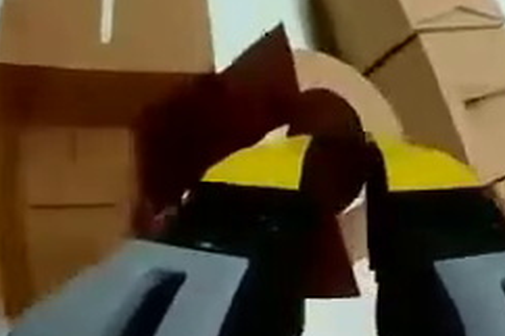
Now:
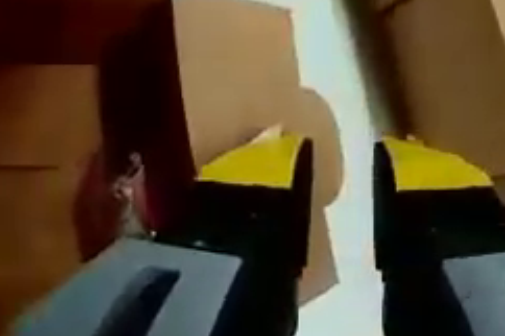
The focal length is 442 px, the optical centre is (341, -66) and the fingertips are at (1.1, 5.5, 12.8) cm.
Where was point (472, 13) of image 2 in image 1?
[421, 80]
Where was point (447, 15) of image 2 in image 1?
[403, 82]
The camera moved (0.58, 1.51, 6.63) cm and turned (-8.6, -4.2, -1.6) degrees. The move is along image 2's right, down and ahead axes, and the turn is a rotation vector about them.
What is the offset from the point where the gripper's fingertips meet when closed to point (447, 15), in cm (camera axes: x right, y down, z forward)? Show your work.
In image 1: (403, 82)
Lens distortion: small
Without the rotation = (403, 82) rotated by (8.6, 4.2, 1.6) degrees = (430, 15)
Disparity in x = 430 − 447 = -17 px
Pixels from centre = 430 − 341 = 89 px
Depth = (focal length × move right − pixels from centre × move ahead) ÷ disparity = (442 × 0.58 − 89 × 6.63) ÷ (-17) = (256.36 − 590.07) ÷ (-17) = -333.71 ÷ (-17) = 19.6 cm
Right of the camera ≈ 4.9 cm
Down from the camera ≈ 3.7 cm
From the fingertips = (right, down, depth) − fingertips = (4.9, 3.7, 19.6) − (1.1, 5.5, 12.8) = (3.8, -1.8, 6.8) cm
Would closing now pinch that exact spot? no
